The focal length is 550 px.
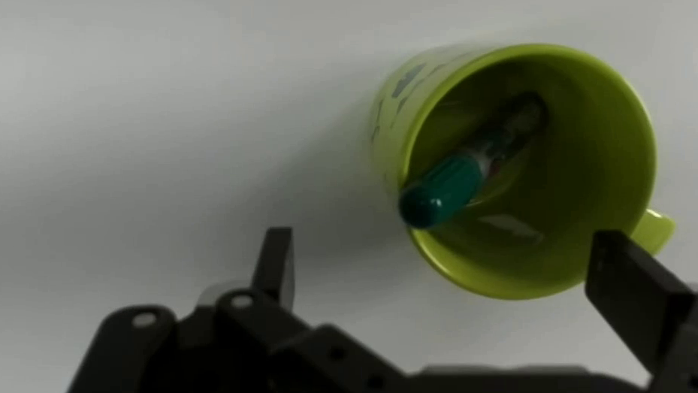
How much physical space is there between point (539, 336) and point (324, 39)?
0.20 metres

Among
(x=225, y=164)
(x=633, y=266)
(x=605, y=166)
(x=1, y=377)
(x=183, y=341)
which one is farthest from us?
(x=1, y=377)

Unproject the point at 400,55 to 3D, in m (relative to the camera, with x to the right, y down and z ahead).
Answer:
(0.025, -0.067, 0.261)

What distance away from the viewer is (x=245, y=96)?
0.26 meters

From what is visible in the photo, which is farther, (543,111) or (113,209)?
(113,209)

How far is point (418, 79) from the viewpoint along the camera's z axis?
201mm

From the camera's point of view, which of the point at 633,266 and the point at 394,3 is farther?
the point at 394,3

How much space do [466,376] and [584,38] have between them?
0.22 meters

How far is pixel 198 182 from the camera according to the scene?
26.9cm

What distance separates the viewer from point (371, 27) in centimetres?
25.6

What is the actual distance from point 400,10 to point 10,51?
17.9 cm

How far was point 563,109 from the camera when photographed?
9.05 inches

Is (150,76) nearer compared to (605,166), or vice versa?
(605,166)

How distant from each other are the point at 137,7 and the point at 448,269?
0.588ft

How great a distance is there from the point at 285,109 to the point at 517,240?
12.1 centimetres

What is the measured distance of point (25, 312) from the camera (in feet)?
0.92

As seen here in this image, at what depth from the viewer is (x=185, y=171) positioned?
26.7 centimetres

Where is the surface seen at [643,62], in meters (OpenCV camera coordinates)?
(0.144, -0.066, 0.270)

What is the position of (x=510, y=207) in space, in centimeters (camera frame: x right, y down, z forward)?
(7.6, 0.5, 26.0)

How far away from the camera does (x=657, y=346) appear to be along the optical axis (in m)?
0.13

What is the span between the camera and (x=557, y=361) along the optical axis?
0.31m

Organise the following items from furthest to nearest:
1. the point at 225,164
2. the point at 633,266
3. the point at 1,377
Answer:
1. the point at 1,377
2. the point at 225,164
3. the point at 633,266

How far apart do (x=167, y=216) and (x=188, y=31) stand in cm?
9.0
